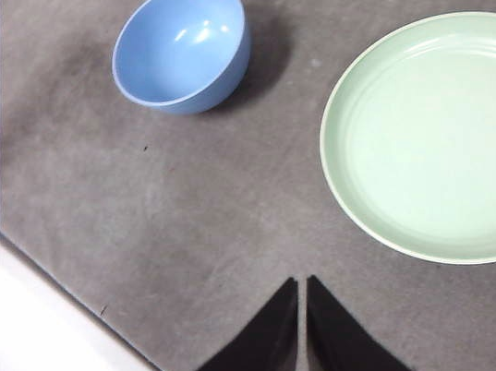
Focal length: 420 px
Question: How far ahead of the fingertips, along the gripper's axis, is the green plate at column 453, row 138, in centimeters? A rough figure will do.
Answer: 21 centimeters

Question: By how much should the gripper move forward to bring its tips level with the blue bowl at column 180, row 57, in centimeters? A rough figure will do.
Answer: 35 centimeters

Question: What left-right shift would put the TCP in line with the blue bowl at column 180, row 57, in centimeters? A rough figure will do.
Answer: Left: 12 centimeters

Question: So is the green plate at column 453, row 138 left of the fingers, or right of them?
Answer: Right

